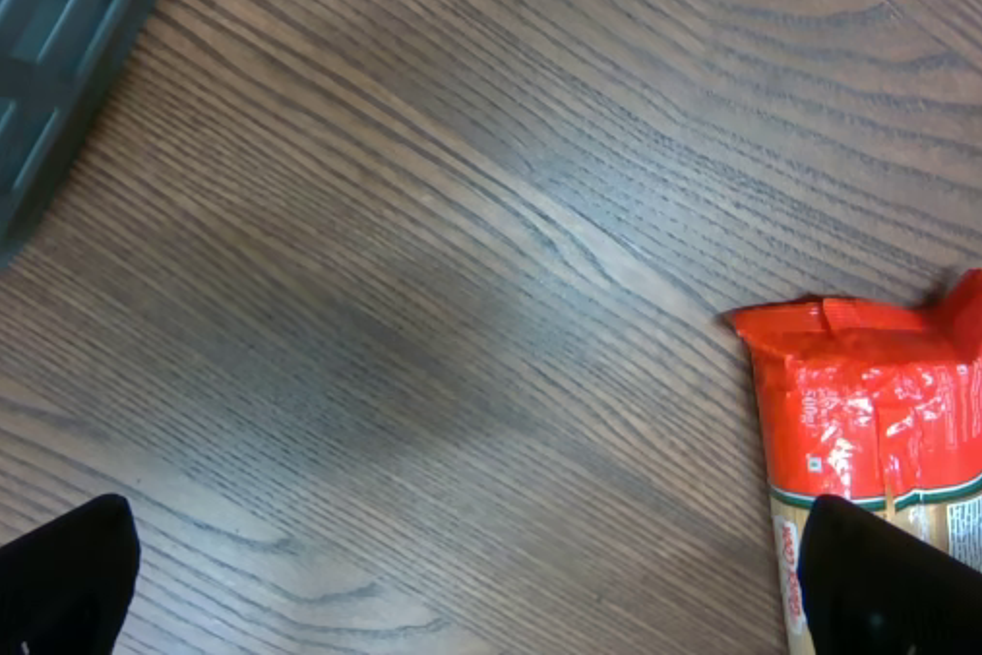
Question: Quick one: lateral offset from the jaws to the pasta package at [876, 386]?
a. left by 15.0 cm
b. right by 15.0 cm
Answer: b. right by 15.0 cm

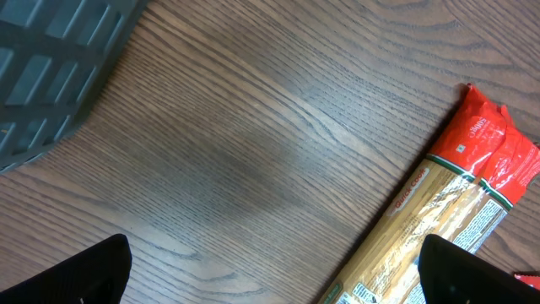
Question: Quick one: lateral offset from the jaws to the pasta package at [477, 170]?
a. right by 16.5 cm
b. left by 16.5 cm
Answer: a. right by 16.5 cm

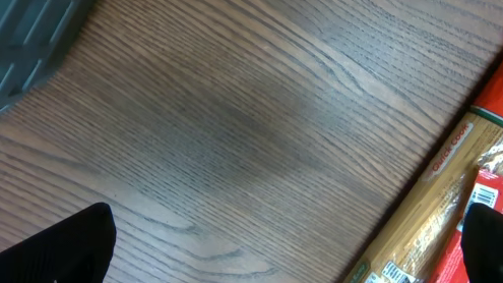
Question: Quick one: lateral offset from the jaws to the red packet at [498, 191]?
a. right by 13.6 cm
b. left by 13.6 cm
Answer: a. right by 13.6 cm

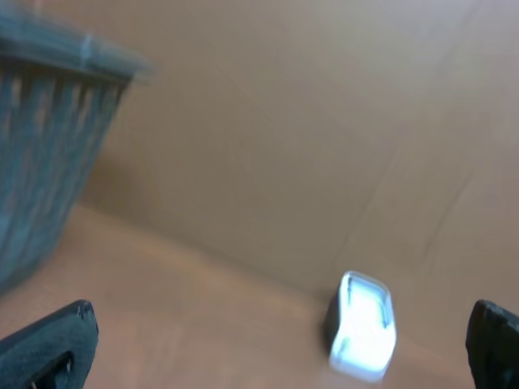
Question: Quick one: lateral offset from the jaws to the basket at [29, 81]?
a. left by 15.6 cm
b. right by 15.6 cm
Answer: a. left by 15.6 cm

